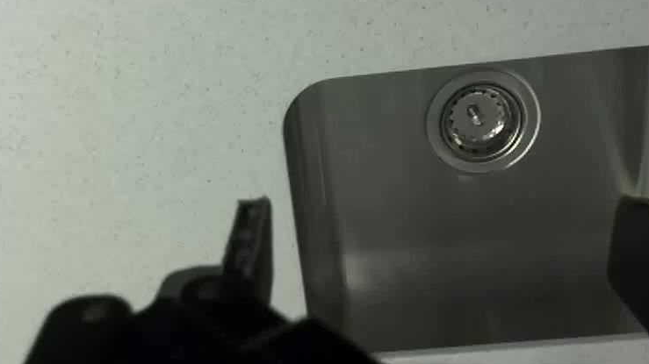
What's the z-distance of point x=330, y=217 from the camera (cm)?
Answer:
54.0
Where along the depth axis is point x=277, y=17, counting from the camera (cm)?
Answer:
47.1
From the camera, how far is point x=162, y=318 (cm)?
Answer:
11.6
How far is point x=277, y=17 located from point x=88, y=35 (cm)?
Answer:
14.3
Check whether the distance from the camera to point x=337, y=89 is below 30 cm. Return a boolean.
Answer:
false
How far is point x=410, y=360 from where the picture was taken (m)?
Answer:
0.594
